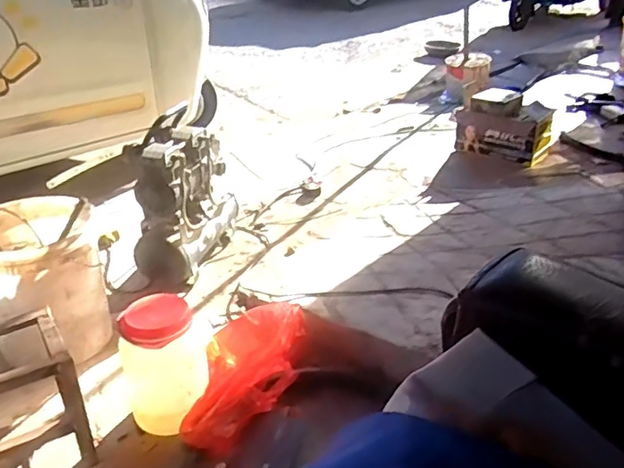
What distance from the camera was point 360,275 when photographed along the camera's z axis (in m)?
1.625

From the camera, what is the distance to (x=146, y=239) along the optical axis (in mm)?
1629

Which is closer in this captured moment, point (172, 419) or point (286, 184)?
point (172, 419)

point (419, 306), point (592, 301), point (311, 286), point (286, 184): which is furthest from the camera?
point (286, 184)

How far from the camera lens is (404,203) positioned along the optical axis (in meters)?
2.115

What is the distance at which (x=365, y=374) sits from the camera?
1.325 meters

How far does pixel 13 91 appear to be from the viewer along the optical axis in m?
2.257

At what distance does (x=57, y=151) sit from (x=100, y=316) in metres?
1.319

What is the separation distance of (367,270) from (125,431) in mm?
770

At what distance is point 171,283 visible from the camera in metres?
1.683

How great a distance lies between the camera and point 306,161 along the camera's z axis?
8.602 feet

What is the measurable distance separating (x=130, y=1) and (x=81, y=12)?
0.208 metres

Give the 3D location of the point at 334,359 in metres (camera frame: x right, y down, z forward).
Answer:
(0.056, 0.310, 1.382)

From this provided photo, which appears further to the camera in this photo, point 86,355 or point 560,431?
point 86,355

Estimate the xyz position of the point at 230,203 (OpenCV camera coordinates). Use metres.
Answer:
(-0.270, -0.100, 1.896)

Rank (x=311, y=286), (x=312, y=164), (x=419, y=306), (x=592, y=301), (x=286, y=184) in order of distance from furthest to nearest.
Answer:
(x=312, y=164), (x=286, y=184), (x=311, y=286), (x=419, y=306), (x=592, y=301)

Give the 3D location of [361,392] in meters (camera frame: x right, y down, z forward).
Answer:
(0.116, 0.365, 1.285)

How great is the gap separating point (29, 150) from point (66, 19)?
558 millimetres

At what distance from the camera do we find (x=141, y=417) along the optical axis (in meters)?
1.206

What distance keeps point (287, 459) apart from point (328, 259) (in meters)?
0.767

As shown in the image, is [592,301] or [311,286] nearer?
[592,301]

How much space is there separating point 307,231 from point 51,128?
1258 mm

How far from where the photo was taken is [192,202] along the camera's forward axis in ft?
5.450
